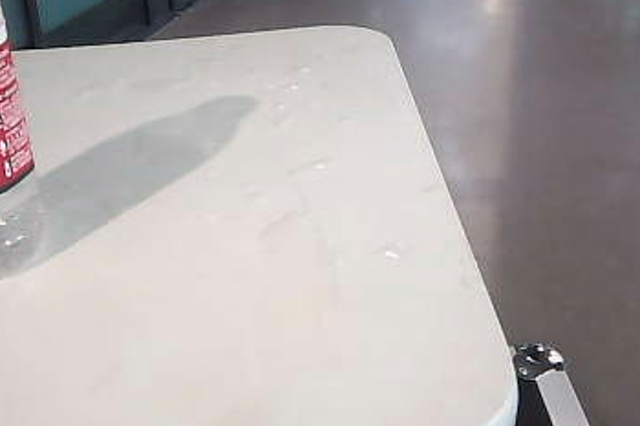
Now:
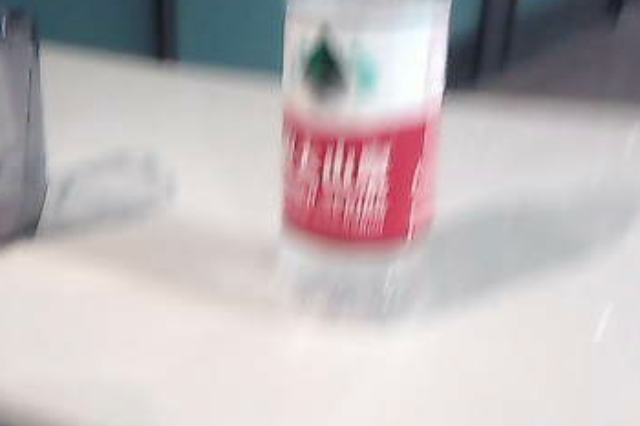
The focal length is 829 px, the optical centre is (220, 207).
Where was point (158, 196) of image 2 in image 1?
out of view
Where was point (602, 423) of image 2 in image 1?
[210, 304]
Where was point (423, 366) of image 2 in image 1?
[48, 300]
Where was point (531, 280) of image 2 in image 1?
[150, 196]
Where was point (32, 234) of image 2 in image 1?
out of view
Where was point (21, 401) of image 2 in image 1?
out of view
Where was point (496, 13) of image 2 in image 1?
out of view
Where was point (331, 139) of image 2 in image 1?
out of view
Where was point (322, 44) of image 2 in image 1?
out of view
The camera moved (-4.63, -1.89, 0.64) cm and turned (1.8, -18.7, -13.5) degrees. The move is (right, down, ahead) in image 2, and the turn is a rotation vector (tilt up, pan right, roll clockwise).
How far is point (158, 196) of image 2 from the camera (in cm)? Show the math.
Same point in image 1: out of view, so can't triangulate
Depth ≈ 47.2 cm
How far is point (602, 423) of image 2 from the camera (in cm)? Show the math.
Same point in image 1: (210, 304)
Lens distortion: small
Without the rotation = (210, 304) rotated by (-1.8, 18.7, 13.5) degrees = (460, 363)
Disparity in x = 460 - 602 = -142 px
Pixels from centre = 460 - 220 = 240 px
Depth = (focal length · move right - pixels from centre · move ahead) / disparity = (829 · (-4.63) - 240 · 0.64) / (-142) = (-3838.27 - 153.6) / (-142) = -3991.87 / (-142) = 28.1 cm
